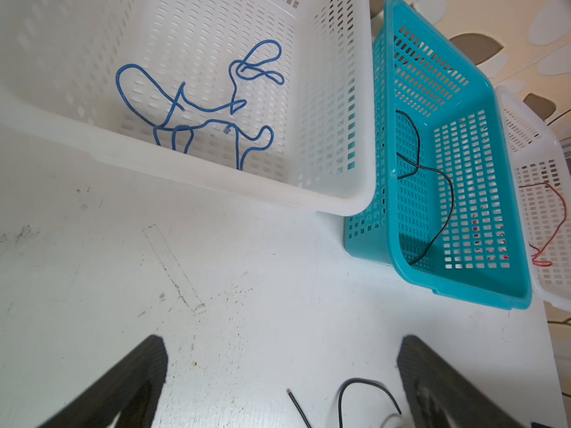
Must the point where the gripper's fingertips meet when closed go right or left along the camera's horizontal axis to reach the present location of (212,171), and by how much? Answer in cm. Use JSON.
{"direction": "left", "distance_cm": 4.5}

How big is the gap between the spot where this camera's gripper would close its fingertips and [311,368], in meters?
0.20

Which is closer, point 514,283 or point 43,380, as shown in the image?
point 43,380

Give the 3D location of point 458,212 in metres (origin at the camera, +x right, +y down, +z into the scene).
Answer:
(0.281, -0.003, 0.392)

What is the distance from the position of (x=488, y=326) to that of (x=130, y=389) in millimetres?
560

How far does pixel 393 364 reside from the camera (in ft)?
1.02

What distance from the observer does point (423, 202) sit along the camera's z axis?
414mm

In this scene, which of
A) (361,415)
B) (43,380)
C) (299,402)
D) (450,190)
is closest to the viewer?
(43,380)

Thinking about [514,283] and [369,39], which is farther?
[514,283]

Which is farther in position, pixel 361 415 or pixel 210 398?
pixel 361 415

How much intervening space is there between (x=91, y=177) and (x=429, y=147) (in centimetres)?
51.7

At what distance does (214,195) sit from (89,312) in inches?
5.39

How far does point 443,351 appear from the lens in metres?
0.36

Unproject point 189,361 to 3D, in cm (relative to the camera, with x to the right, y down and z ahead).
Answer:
(-8.5, 12.1, 20.9)

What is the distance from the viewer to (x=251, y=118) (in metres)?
0.29

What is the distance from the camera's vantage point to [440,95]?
42.6 cm

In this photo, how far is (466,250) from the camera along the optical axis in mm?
369

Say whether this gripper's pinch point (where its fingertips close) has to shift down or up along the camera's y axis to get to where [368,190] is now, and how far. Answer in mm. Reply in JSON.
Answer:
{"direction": "up", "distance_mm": 69}

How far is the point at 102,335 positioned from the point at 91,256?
0.06 meters

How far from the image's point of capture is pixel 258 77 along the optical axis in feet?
1.02

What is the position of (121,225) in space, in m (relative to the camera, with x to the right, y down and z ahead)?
(-0.144, 0.010, 0.208)

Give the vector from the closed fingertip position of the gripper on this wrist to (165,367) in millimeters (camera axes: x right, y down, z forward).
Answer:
(-48, 9, 2)

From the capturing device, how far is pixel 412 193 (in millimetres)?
406

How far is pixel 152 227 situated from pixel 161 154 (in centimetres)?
10.5

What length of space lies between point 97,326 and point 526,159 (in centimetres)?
81.1

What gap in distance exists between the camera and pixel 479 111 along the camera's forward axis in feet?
1.35

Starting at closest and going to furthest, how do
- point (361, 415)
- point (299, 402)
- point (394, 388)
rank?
point (299, 402)
point (361, 415)
point (394, 388)
